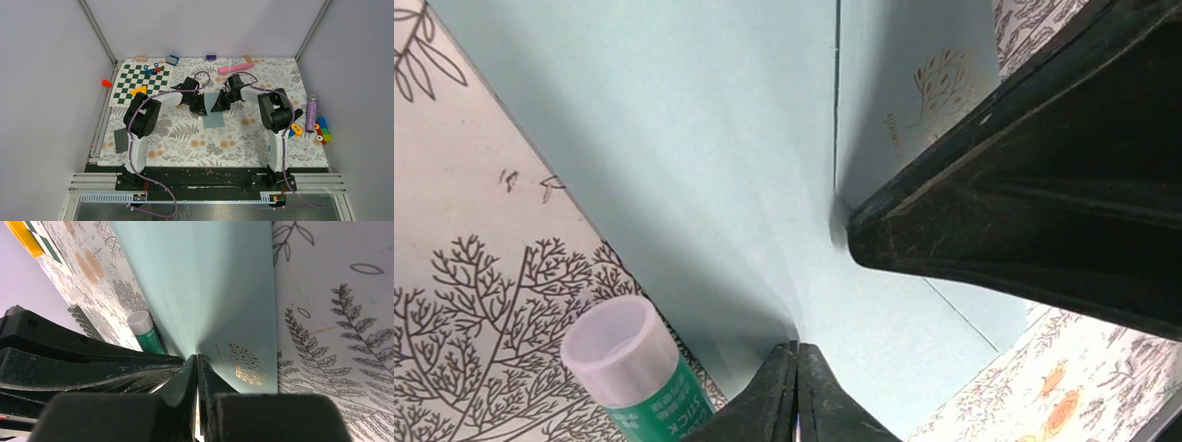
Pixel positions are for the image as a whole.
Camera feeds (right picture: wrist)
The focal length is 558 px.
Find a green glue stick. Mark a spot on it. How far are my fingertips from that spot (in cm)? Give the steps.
Where the fingertips would meet: at (795, 355), depth ≈ 14.9 cm
Green glue stick: at (637, 386), depth ≈ 10.6 cm
Forward = object depth - fingertip depth = 10.6 - 14.9 = -4.3 cm
Right of the fingertips ≈ -3.0 cm
Down from the fingertips ≈ 0.0 cm
Straight-line distance = sqrt(forward^2 + right^2 + down^2) = sqrt((-4.3)^2 + (-3.0)^2 + 0.0^2) = 5.2 cm
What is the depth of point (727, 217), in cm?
12.4
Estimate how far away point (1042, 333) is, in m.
0.238
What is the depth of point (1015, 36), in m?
0.152
